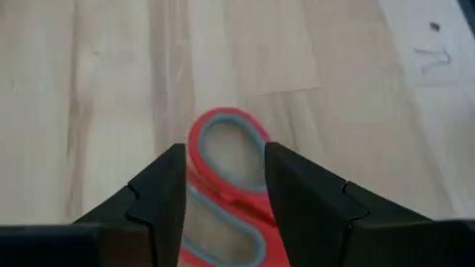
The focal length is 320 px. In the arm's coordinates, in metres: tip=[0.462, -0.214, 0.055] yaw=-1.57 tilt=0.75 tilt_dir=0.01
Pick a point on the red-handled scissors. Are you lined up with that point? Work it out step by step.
Red-handled scissors: pixel (236, 199)
Spot straight below the gripper: (216, 174)
Error right in the image ≈ 0.008 m
Error up in the image ≈ -0.011 m
Image right, in the arm's axes = (cos(yaw), sin(yaw)) = (cos(-1.57), sin(-1.57)) = (0.001, -1.000)
Image up, in the arm's axes = (-sin(yaw), cos(yaw)) = (1.000, 0.001)
Move = error right × image right + error up × image up = 0.008 × (0.001, -1.000) + (-0.011) × (1.000, 0.001) = (-0.011, -0.008) m
New position = tip + move = (0.462, -0.214) + (-0.011, -0.008) = (0.451, -0.222) m
Length of the move = √((-0.011)² + (-0.008)²) = 0.014 m
Lined up (within 0.02 m)? 0.014 < 0.02, so yes
